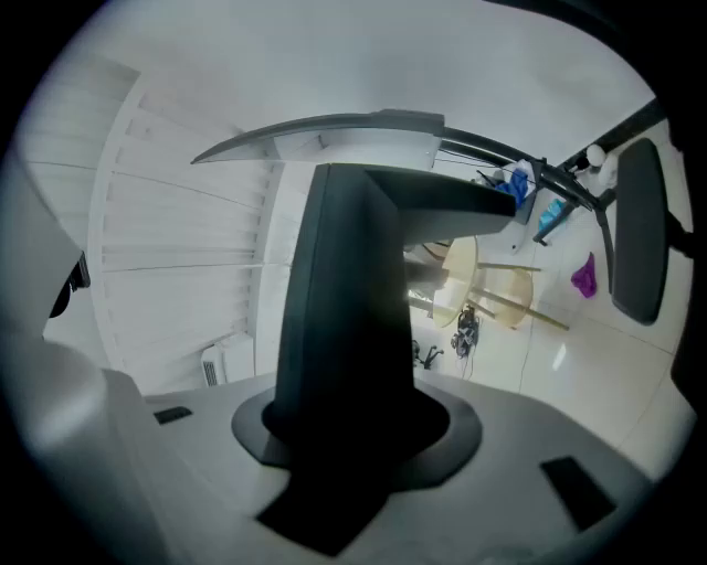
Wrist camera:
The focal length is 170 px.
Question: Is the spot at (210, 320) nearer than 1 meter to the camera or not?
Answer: No

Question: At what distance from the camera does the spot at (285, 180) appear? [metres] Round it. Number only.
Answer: 2.0

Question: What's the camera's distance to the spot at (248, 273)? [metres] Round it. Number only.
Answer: 1.9

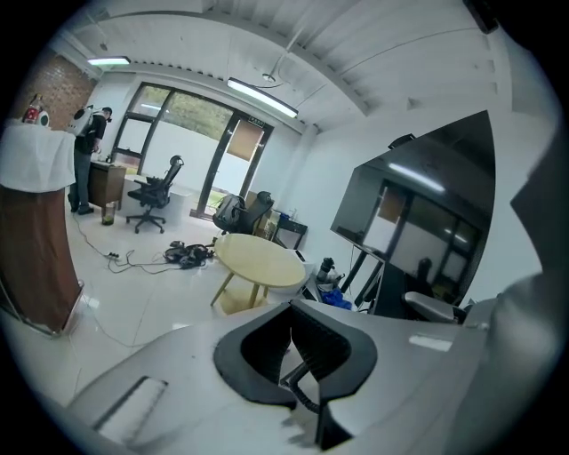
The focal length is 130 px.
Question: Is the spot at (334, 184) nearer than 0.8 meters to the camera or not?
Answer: No

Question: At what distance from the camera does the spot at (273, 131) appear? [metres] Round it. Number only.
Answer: 2.5

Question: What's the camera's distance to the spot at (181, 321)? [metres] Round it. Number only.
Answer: 0.7

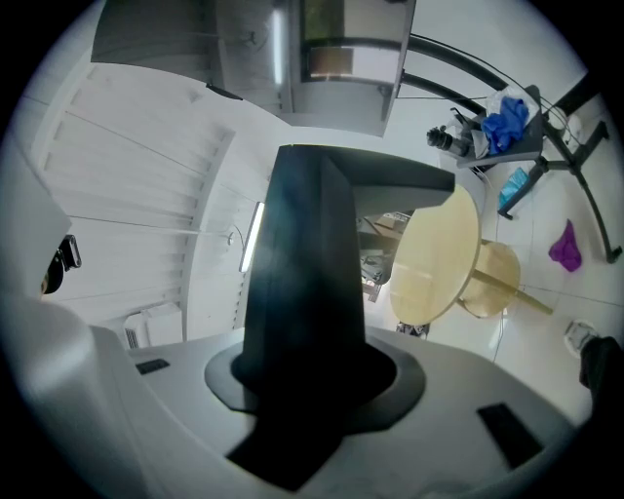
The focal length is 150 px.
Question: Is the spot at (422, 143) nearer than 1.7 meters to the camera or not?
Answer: Yes

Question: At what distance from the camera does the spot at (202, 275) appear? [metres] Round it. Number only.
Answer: 1.8

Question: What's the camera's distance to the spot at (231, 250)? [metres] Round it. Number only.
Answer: 2.3

